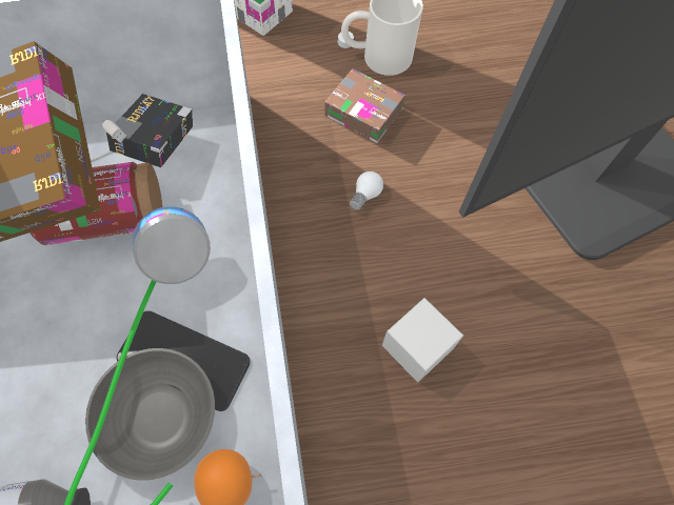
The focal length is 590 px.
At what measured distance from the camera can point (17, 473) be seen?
0.621 meters

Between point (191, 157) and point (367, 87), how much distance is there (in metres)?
0.263

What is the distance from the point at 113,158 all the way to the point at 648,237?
714 millimetres

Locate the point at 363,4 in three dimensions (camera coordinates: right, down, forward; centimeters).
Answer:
(4.2, -39.2, 92.9)

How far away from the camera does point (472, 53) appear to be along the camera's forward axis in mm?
892

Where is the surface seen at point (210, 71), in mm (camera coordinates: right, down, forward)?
(-169, -241, 770)

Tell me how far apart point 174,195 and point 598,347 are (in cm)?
56.1

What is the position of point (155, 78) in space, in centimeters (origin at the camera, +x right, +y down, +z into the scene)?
(-24.0, -23.0, 76.3)

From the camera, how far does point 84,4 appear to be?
641 millimetres

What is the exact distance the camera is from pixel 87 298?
70.8 cm

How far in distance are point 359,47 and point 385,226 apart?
11.25 inches

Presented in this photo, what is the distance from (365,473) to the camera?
638 millimetres

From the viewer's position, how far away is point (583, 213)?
30.32 inches

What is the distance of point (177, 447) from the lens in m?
0.628

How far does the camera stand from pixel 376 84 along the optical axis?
82.4cm

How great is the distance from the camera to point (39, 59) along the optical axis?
52.8cm

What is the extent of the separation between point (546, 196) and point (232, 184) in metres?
0.413

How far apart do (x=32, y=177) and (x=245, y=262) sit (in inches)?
11.17
